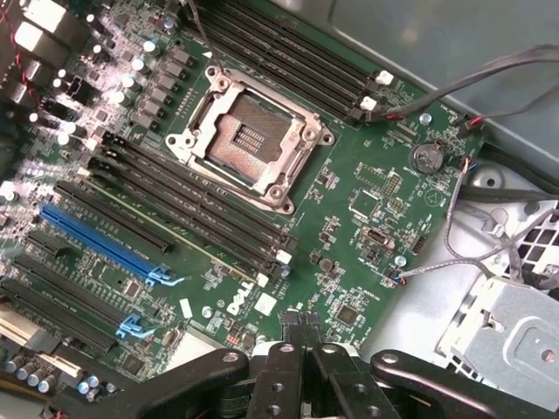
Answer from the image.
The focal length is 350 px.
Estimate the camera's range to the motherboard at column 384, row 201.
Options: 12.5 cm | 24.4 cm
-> 24.4 cm
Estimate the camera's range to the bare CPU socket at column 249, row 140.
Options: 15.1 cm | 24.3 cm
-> 24.3 cm
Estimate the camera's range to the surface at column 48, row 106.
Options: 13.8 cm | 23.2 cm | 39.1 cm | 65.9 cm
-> 23.2 cm
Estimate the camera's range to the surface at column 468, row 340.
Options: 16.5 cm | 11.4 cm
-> 16.5 cm
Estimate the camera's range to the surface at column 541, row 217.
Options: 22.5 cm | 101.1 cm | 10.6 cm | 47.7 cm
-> 22.5 cm
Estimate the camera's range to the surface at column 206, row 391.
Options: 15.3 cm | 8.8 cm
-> 8.8 cm
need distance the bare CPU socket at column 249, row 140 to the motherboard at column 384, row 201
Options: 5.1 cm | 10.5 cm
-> 10.5 cm
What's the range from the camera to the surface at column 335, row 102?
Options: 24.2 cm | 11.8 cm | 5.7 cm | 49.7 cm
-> 24.2 cm
